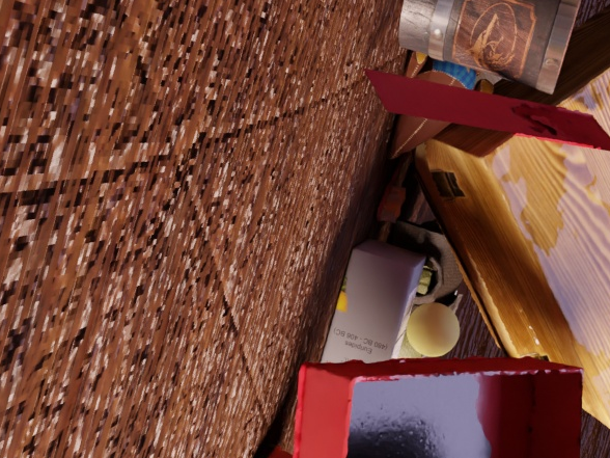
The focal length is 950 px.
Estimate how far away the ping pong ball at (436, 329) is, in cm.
71.4
